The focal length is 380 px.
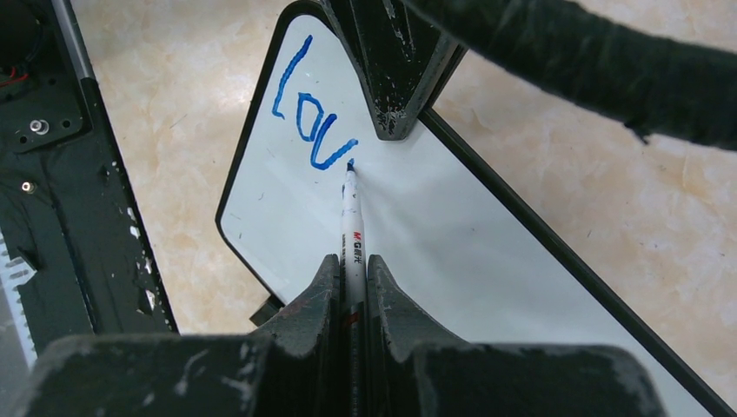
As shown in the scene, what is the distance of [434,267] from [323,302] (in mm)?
103

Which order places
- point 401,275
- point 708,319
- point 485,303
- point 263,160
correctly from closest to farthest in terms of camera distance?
point 485,303 → point 401,275 → point 263,160 → point 708,319

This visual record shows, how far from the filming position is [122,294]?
325 mm

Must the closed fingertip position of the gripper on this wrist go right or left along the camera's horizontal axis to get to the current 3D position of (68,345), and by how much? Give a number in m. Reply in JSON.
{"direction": "left", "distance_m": 0.024}

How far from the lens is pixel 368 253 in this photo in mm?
209

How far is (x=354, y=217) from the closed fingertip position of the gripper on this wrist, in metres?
0.02

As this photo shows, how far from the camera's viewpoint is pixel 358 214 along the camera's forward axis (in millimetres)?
159

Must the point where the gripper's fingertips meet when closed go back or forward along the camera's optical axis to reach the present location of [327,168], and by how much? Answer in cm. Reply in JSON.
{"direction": "forward", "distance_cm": 4.6}

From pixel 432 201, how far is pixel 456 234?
0.02m

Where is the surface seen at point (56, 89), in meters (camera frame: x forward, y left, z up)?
(0.326, 0.274, 0.107)

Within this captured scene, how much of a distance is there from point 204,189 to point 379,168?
0.700 ft

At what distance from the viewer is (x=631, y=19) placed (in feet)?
1.05

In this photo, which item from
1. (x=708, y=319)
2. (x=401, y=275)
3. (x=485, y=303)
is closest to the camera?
(x=485, y=303)

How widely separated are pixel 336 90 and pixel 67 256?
12.09 inches

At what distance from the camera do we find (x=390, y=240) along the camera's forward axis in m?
0.19

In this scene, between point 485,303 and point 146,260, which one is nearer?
point 485,303

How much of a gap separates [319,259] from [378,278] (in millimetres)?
136

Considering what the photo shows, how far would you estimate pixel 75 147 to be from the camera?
331 mm

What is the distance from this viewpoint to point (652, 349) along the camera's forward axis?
140 millimetres

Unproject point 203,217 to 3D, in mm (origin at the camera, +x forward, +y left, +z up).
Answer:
(327, 144, -6)

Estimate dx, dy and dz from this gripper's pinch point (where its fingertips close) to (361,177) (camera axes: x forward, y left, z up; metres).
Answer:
(0.035, -0.001, 0.037)

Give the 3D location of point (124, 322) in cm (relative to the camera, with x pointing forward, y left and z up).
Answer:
(32.4, 21.3, -9.7)

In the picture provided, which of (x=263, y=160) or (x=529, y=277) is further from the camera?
(x=263, y=160)

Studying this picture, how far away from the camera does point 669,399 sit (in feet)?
0.48

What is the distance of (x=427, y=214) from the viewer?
0.563ft

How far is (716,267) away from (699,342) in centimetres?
6.5
